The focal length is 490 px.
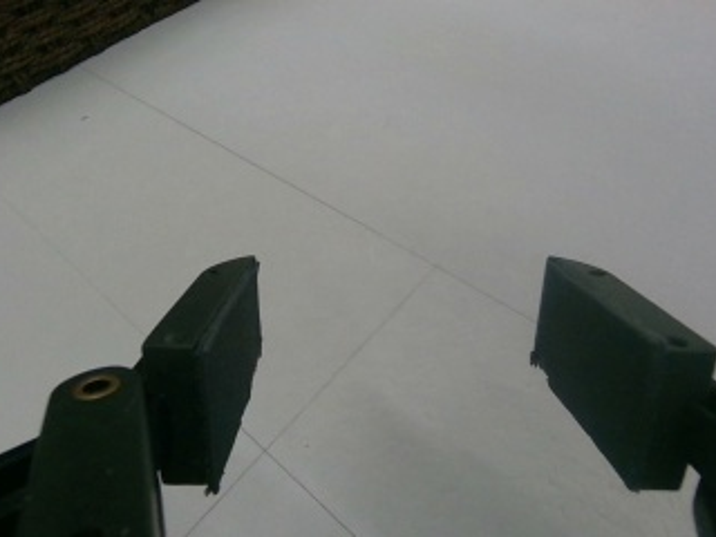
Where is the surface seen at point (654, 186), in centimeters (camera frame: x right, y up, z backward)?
(12.7, 3.5, -20.8)

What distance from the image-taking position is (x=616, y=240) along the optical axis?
19.3cm

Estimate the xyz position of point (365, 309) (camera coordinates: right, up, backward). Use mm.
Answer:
(3, -15, -183)

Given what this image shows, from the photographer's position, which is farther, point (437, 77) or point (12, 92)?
point (12, 92)

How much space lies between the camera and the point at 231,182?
0.767 ft

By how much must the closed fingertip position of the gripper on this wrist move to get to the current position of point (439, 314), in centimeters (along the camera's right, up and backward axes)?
(2.2, -1.0, -6.6)

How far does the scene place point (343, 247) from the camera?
0.664 ft

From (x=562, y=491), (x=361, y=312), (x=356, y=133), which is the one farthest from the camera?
(x=356, y=133)

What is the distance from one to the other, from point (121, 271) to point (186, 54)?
6.98 inches

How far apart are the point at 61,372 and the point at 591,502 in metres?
0.181

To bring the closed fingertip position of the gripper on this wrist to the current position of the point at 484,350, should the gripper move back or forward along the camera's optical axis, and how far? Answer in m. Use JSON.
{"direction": "forward", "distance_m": 0.056}

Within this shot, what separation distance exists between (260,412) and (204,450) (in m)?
0.092

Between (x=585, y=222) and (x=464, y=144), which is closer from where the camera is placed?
(x=585, y=222)

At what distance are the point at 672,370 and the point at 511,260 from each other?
0.126 metres

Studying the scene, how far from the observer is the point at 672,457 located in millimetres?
71

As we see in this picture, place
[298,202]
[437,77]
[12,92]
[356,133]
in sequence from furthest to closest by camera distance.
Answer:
[12,92], [437,77], [356,133], [298,202]

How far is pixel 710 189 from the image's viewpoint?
205 millimetres

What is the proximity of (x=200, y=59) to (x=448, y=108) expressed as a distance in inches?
6.48

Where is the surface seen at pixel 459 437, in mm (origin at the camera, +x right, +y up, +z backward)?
(31, -52, -151)

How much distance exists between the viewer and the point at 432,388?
161 millimetres

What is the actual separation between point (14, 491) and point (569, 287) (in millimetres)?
90

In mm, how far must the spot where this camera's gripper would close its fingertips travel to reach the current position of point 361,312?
71

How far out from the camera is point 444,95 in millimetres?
262

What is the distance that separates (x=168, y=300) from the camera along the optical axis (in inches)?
7.61

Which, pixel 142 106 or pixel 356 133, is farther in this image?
pixel 142 106

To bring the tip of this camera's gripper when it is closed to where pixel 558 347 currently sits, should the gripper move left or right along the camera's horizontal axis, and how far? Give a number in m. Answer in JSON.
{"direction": "right", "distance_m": 0.031}

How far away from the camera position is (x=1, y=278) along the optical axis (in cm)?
20.8
